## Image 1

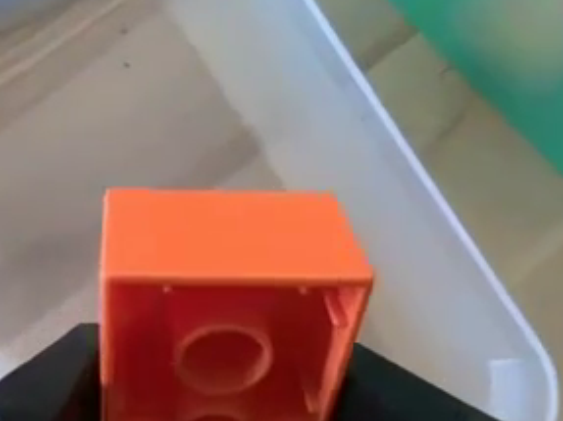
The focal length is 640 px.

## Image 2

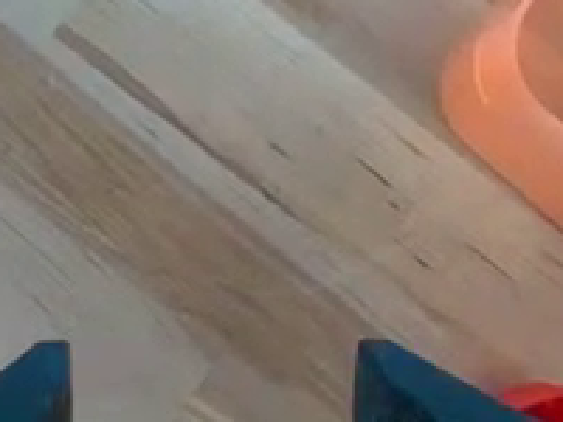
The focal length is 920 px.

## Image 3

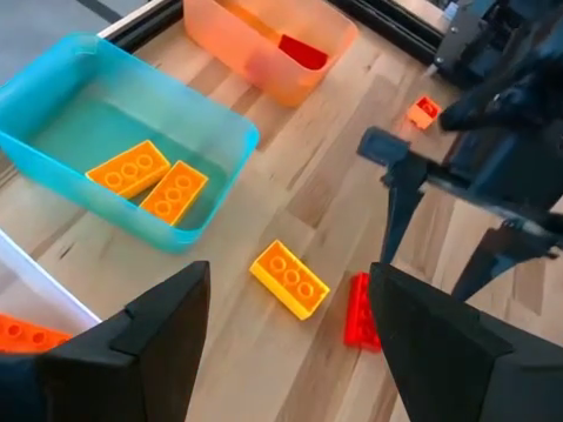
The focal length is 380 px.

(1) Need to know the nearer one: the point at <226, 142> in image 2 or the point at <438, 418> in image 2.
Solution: the point at <438, 418> in image 2
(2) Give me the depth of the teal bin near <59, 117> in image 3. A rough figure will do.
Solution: ~34 centimeters
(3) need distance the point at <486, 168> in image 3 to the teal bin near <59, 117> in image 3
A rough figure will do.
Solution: ~36 centimeters
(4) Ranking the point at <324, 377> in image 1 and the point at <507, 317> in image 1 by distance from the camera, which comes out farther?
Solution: the point at <507, 317> in image 1
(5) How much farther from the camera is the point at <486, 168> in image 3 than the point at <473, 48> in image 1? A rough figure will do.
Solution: 4 centimeters
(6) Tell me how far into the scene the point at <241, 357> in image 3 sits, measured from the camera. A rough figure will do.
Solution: ~30 centimeters
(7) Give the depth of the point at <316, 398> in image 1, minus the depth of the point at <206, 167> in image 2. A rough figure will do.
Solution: -18 centimeters
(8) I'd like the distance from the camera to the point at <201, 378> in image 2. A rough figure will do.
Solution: ~27 centimeters
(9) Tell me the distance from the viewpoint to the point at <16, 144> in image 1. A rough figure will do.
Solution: ~20 centimeters
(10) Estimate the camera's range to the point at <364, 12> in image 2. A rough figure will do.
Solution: ~29 centimeters
